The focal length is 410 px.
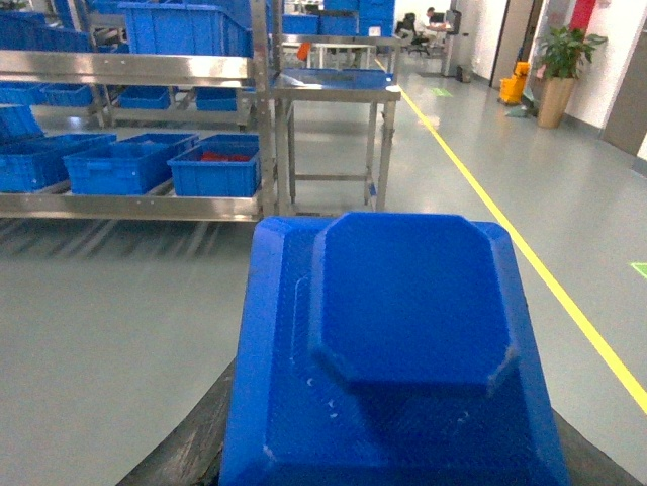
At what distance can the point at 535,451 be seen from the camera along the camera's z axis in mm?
61

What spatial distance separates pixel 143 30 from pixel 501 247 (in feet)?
5.537

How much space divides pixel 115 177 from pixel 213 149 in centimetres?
52.9

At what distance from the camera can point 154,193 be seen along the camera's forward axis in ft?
5.802

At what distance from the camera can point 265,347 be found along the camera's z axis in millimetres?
63

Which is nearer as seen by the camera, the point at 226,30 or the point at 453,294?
the point at 453,294

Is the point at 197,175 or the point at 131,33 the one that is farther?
the point at 197,175

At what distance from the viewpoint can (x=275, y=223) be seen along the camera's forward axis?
0.074 metres

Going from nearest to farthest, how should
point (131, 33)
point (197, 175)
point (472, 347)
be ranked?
1. point (472, 347)
2. point (131, 33)
3. point (197, 175)

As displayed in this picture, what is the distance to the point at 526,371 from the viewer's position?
0.066 metres

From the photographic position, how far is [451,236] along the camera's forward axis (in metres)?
0.068

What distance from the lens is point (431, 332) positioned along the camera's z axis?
61 mm

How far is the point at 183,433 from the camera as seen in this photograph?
6.7 centimetres

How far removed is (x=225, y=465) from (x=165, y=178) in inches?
83.23

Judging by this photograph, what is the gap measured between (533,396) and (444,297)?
22 millimetres

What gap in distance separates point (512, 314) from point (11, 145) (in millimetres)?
2544

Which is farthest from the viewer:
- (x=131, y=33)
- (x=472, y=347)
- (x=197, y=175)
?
(x=197, y=175)

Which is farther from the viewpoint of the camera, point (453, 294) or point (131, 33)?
point (131, 33)

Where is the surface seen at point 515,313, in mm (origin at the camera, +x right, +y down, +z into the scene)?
(28, 9, 64)

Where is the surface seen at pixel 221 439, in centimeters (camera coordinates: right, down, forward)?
(-1.7, 2.9, 6.4)

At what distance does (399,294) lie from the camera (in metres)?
0.063

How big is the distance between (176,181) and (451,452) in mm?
1818

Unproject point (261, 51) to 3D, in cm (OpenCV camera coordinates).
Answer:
(-27.2, -76.5, 153.4)
